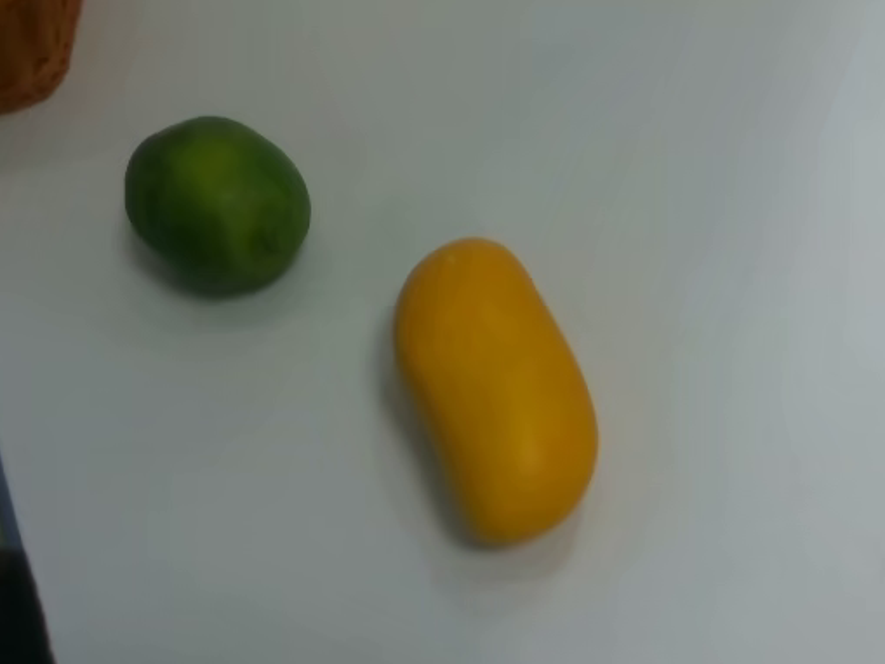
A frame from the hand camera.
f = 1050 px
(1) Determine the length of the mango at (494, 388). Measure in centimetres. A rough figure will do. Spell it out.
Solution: nine centimetres
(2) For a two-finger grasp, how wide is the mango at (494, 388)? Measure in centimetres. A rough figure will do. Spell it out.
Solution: five centimetres
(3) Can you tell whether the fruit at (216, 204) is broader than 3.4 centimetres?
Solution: yep
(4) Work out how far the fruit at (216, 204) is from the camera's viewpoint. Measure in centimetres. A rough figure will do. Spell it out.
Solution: thirty-one centimetres
